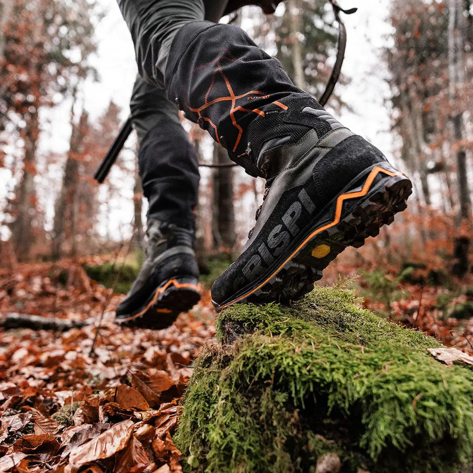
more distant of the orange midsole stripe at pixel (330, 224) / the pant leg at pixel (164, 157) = the pant leg
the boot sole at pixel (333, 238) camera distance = 560 millimetres
